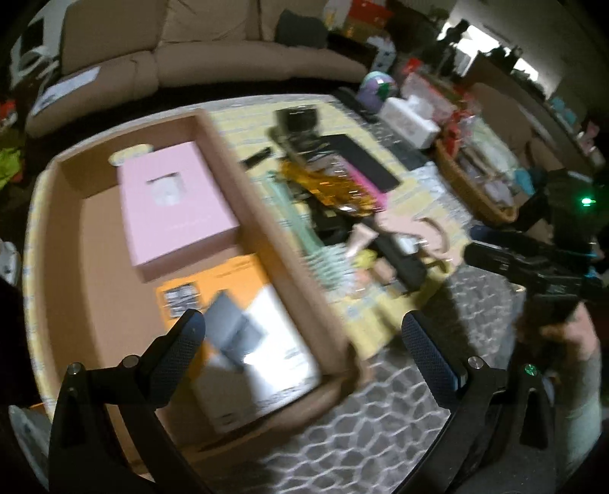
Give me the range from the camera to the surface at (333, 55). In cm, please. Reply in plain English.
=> From the lens, the surface at (333, 55) is about 113.3 centimeters away.
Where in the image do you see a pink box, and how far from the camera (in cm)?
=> (175, 217), 22.2 centimeters
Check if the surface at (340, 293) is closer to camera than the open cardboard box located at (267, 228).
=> No.
